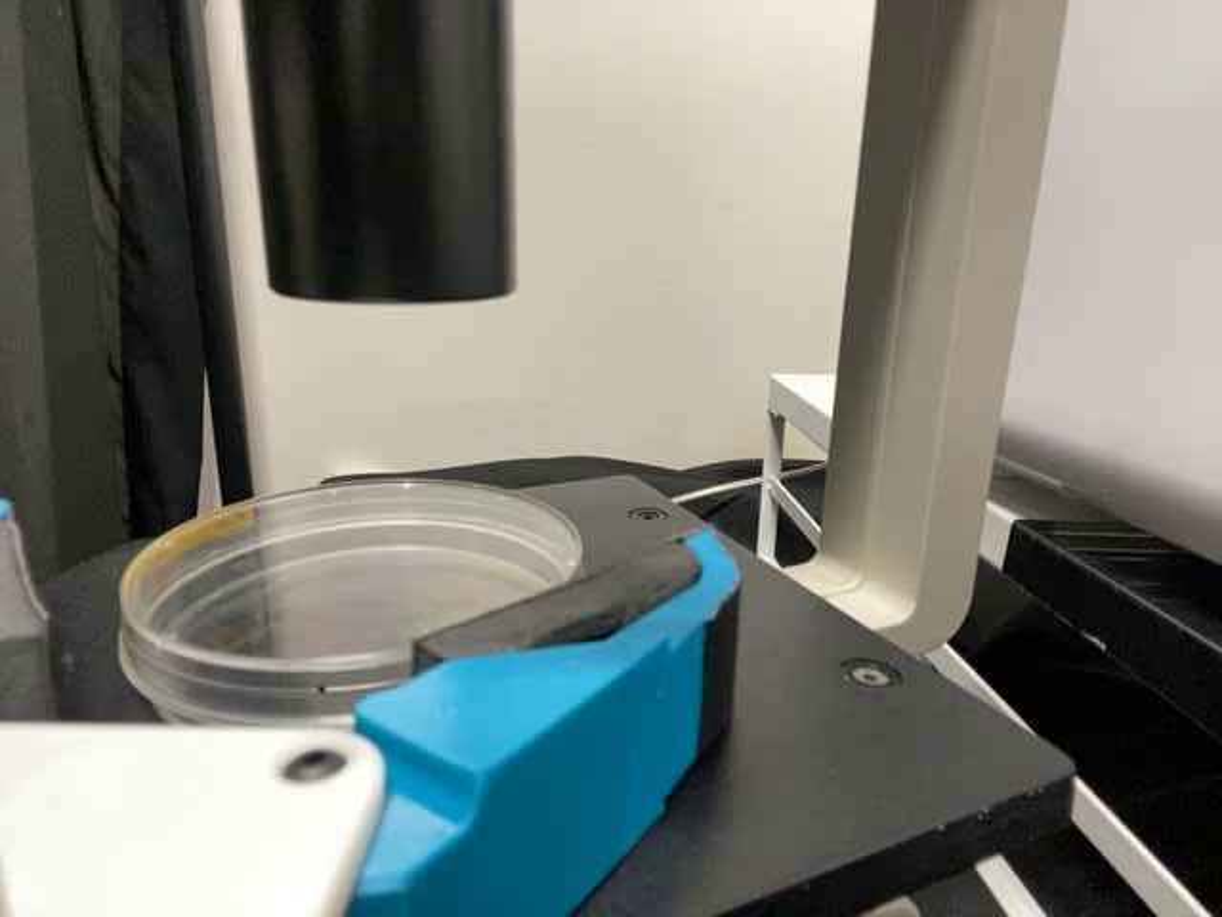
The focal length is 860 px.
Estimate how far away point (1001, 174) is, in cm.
21.1
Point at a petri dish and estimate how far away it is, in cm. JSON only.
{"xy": [281, 606], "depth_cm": 17.5}
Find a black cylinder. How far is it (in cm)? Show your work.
Position in the image: (379, 96)
Endpoints: (257, 152), (509, 148)
Apparent size = sqrt((509 - 257)**2 + (152 - 148)**2) = 252 px
Physical size ~ 4.2 cm
Depth = focal length * physical size / apparent size = 860 * 4.2 / 252 = 14.3 cm
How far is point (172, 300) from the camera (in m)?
0.800
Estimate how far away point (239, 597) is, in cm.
17.7
